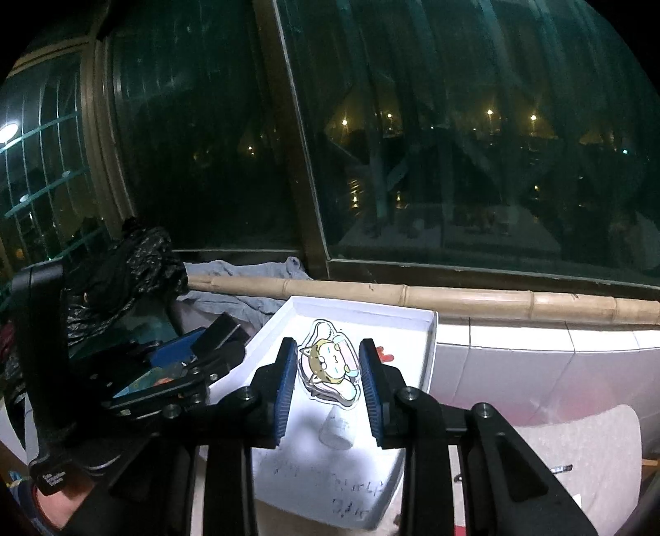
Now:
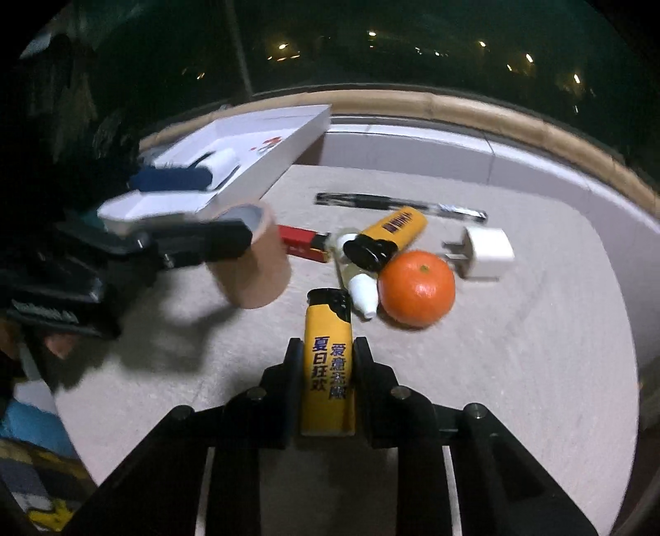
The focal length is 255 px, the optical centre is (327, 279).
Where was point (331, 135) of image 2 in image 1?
[431, 345]
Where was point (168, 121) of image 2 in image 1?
[218, 251]
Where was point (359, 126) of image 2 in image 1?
[456, 330]
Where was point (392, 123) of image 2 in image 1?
[487, 323]
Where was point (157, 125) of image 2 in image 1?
[204, 251]
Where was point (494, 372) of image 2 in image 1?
out of view
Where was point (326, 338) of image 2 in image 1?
out of view
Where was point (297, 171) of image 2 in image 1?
hidden
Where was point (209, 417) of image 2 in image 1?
on the gripper
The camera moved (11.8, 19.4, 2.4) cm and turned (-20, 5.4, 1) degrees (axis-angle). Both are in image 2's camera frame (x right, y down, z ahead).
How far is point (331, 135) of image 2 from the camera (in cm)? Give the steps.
In image 1: (431, 345)
Lens distortion: too large to triangulate
Depth ≈ 35.6 cm
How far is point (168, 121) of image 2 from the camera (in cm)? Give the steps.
In image 1: (218, 251)
Lens distortion: too large to triangulate
Depth ≈ 56.7 cm
